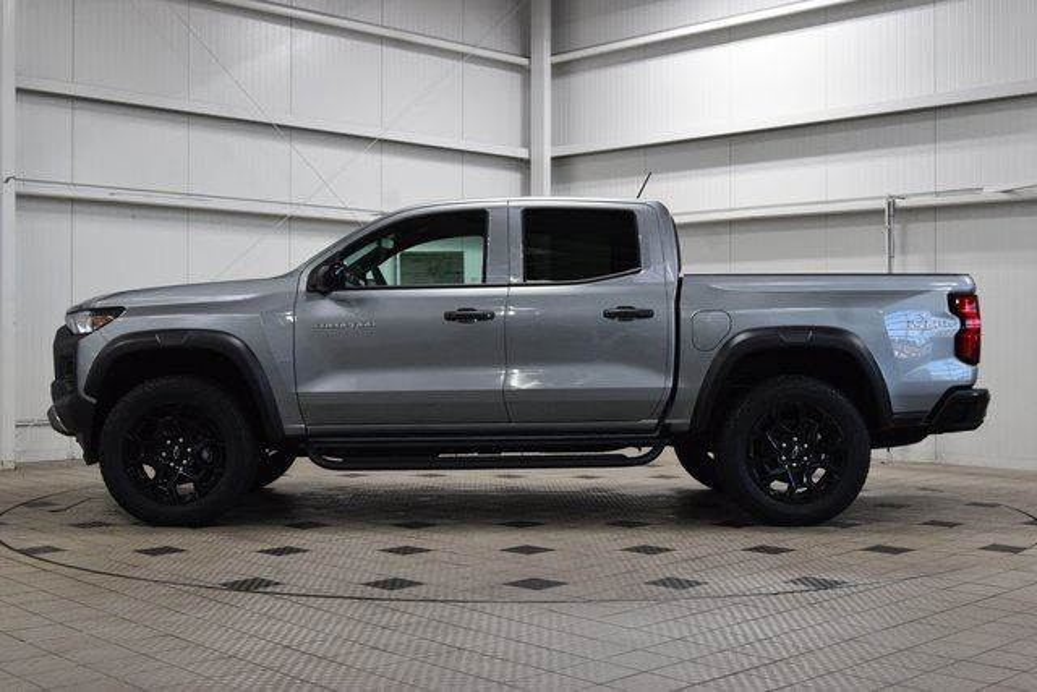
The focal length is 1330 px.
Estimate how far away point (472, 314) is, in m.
7.135
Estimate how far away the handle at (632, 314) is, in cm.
718.5
